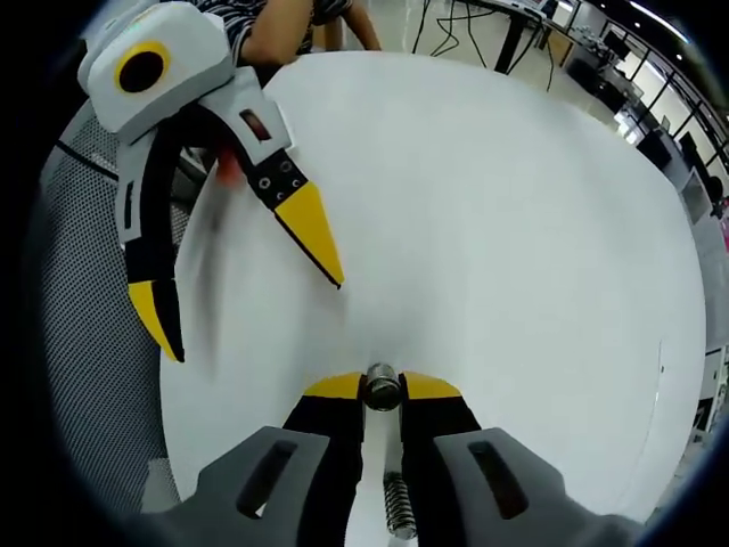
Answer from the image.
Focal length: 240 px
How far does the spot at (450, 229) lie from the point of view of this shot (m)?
0.17 m from the camera.

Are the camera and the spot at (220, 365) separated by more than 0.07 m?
Yes

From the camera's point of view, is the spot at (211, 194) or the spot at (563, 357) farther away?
I think the spot at (211, 194).

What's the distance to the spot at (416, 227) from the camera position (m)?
Around 0.17 m.

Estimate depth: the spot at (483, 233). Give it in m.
Looks like 0.17 m.

